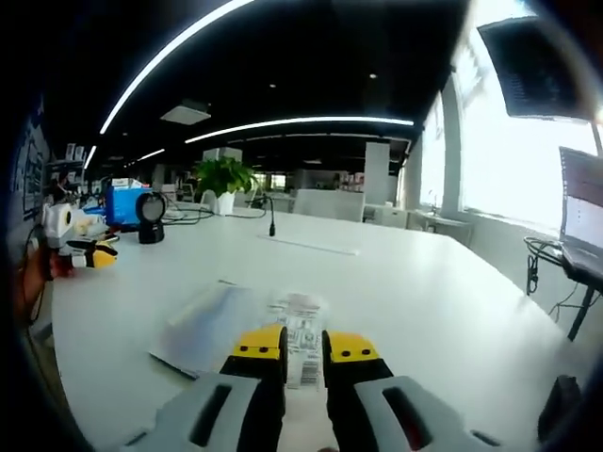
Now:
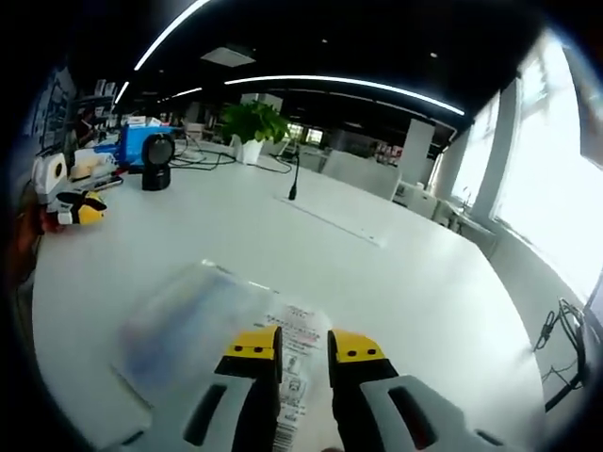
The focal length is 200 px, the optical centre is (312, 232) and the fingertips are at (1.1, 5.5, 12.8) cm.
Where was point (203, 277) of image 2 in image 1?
[220, 289]
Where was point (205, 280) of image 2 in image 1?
[221, 291]
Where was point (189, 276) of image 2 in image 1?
[208, 290]
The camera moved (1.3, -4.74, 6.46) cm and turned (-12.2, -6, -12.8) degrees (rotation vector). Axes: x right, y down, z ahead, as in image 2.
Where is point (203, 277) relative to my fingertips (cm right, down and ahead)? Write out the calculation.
Match in image 1: (220, 289)
Lens distortion: noticeable, but triangulation still works here
Corrected for the turn = (220, 289) rotated by (12.2, 6, 12.8) degrees = (241, 226)
Shift in y = 226 - 277 = -51 px
Pixels from centre = 226 - 232 = -6 px
Depth = (focal length · move down - pixels from centre · move ahead) / shift = (200 · (-4.74) - (-6) · 6.46) / (-51) = (-948 - (-38.76)) / (-51) = -909.24 / (-51) = 17.8 cm
Right of the camera ≈ -11.0 cm
Down from the camera ≈ 4.6 cm
Offset = (right, down, depth) - fingertips = (-11.0, 4.6, 17.8) - (1.1, 5.5, 12.8) = (-12.1, -0.9, 5.0) cm
Between the fingers? no
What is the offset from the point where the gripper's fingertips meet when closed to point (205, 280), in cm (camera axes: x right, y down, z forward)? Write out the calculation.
Match in image 1: (221, 291)
Lens distortion: noticeable, but triangulation still works here
Corrected for the turn = (221, 291) rotated by (12.2, 6, 12.8) degrees = (242, 228)
Shift in y = 228 - 280 = -52 px
Pixels from centre = 228 - 232 = -4 px
Depth = (focal length · move down - pixels from centre · move ahead) / shift = (200 · (-4.74) - (-4) · 6.46) / (-52) = (-948 - (-25.84)) / (-52) = -922.16 / (-52) = 17.7 cm
Right of the camera ≈ -10.7 cm
Down from the camera ≈ 4.8 cm
Offset = (right, down, depth) - fingertips = (-10.7, 4.8, 17.7) - (1.1, 5.5, 12.8) = (-11.8, -0.7, 4.9) cm
Between the fingers? no
